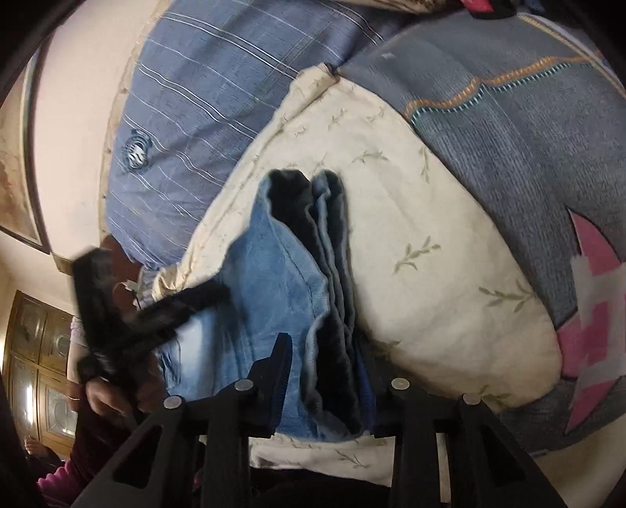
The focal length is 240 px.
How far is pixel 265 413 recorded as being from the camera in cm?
6.6

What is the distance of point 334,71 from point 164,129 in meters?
0.44

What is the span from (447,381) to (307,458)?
0.11 meters

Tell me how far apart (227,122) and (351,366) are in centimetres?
49.6

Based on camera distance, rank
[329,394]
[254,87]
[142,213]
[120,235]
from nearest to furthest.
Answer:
[329,394] < [254,87] < [142,213] < [120,235]

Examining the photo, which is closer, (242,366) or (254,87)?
(242,366)

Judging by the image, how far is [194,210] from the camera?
0.57m

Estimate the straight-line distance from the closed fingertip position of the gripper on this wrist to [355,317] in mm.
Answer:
27

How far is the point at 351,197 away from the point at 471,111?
0.290 ft

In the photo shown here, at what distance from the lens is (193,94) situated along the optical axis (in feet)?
1.13

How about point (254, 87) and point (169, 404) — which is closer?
point (169, 404)

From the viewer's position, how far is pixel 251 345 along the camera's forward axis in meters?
0.17

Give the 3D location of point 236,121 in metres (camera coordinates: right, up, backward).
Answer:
(-0.163, 0.308, -0.387)

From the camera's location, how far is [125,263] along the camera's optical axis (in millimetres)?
1015

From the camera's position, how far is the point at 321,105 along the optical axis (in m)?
0.21

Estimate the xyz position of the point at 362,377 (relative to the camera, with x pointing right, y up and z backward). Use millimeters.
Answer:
(17, -40, -86)

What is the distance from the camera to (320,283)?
11.5 centimetres

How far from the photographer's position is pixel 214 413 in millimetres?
61

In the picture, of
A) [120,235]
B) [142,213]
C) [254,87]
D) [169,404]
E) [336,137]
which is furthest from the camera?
[120,235]

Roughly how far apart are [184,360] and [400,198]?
0.40 metres

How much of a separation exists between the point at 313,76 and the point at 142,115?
1.607 ft

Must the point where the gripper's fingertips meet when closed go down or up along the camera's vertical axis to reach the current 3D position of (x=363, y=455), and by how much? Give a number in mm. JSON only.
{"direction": "down", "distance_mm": 63}

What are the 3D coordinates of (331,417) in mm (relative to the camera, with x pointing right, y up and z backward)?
(6, -60, -89)

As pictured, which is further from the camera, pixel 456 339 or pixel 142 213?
pixel 142 213

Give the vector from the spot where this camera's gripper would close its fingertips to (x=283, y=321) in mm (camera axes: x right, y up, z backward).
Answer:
(-22, 8, -17)

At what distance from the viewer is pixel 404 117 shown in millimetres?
116

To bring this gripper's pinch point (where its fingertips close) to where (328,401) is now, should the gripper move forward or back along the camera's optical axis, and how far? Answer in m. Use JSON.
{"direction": "back", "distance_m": 0.034}
